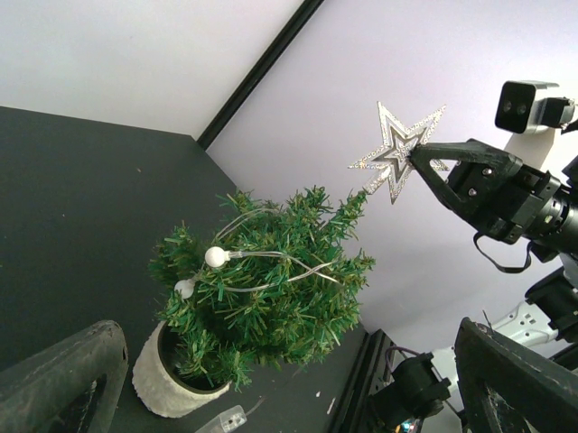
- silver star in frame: Yep
